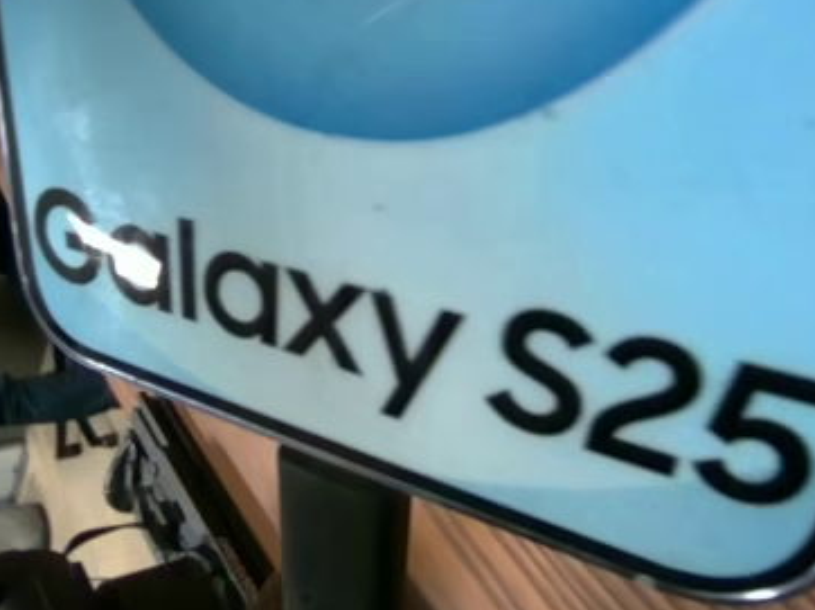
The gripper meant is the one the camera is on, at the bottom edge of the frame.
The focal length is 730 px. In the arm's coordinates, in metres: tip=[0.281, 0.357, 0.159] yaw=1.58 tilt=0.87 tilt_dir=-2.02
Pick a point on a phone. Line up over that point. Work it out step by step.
Phone: at (525, 210)
Spot straight below the gripper: (774, 426)
Offset right in the image: about 0.042 m (as if seen from straight overhead; perspective puts the point's pixel left of the landing spot)
Offset up in the image: about 0.047 m
Image right, in the arm's axes = (cos(yaw), sin(yaw)) = (cos(1.58), sin(1.58)) = (-0.009, 1.000)
Image up, in the arm's axes = (-sin(yaw), cos(yaw)) = (-1.000, -0.009)
Move = offset right * image right + offset up * image up = 0.042 * (-0.009, 1.000) + 0.047 * (-1.000, -0.009) = (-0.047, 0.042) m
Target = tip + move = (0.281, 0.357) + (-0.047, 0.042) = (0.234, 0.399) m
Distance to move = sqrt((-0.047)^2 + 0.042^2) = 0.063 m
Lined up already (within 0.02 m)? 0.063 >= 0.02, so no
